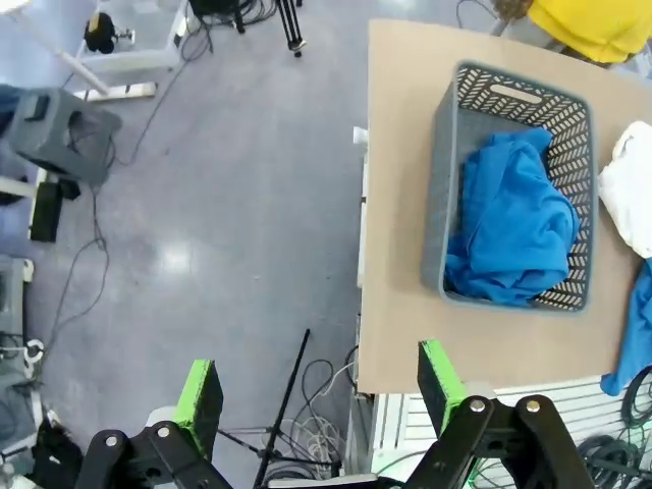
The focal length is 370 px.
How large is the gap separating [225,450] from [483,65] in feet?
5.19

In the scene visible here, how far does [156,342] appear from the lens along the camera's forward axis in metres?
1.38

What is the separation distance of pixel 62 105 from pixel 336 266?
4.001ft

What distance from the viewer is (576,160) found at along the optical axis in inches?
17.15

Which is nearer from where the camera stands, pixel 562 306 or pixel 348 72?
pixel 562 306

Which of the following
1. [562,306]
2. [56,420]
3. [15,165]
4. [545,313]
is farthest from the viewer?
[15,165]

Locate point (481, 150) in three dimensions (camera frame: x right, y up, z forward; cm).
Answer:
(22.4, 13.9, 48.5)

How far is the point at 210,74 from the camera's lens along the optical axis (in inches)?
56.18

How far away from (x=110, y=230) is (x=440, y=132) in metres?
1.43

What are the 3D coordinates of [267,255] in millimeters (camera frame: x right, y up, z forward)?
(-218, -31, 1387)

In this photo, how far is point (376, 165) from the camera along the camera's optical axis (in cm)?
52.0

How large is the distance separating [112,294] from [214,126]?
2.731 ft

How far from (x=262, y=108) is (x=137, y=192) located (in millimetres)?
632

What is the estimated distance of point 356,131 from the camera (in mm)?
637

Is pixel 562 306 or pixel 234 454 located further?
pixel 234 454

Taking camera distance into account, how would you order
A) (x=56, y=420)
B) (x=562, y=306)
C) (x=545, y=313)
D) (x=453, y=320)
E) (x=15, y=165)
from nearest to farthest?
(x=545, y=313), (x=562, y=306), (x=453, y=320), (x=56, y=420), (x=15, y=165)

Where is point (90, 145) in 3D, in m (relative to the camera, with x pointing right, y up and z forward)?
(-1.083, 0.470, 1.417)

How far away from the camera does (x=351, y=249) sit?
1.38m

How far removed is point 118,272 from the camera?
1392mm

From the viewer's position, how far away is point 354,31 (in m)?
1.43

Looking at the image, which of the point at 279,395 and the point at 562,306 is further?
the point at 279,395

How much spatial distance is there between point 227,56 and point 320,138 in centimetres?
57.7

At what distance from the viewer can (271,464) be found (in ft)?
4.34
